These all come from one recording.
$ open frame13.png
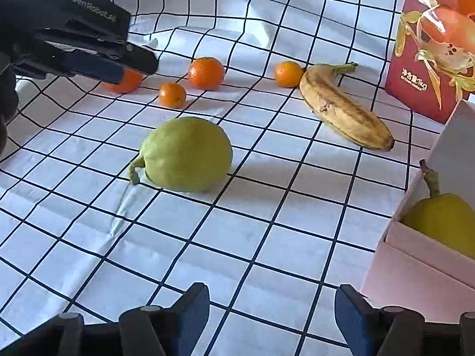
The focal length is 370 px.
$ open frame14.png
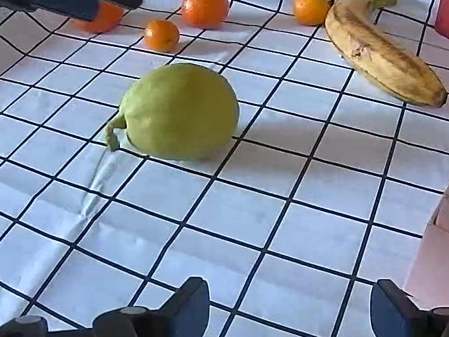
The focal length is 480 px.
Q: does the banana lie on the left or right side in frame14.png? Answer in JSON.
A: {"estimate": "right"}
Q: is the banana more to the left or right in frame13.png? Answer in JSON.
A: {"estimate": "right"}
